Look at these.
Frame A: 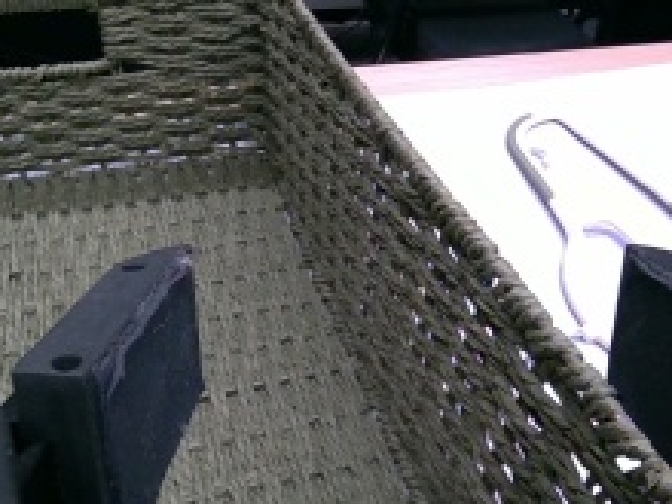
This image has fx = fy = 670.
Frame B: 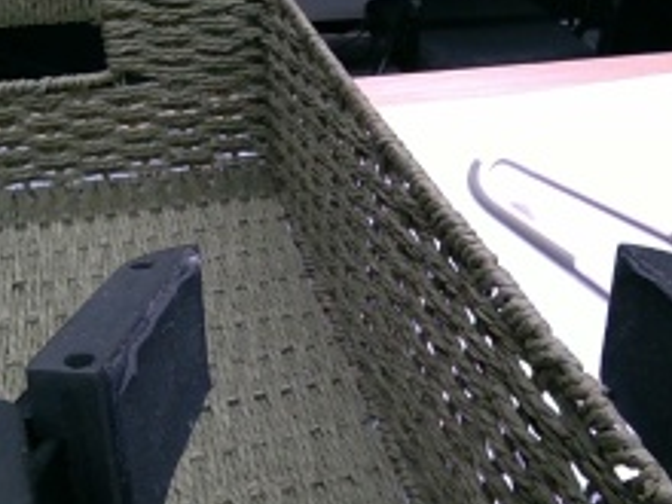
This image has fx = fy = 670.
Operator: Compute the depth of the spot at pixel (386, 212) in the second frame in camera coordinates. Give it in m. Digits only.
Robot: 0.239
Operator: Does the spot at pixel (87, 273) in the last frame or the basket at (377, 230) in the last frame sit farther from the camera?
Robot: spot at pixel (87, 273) in the last frame
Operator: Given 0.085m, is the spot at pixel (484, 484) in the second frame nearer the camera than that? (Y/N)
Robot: N
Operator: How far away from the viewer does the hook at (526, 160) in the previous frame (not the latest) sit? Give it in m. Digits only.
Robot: 0.454
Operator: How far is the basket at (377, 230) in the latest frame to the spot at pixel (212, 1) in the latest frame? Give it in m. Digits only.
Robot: 0.192
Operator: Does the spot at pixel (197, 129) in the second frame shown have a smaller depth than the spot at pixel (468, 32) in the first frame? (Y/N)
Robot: Y
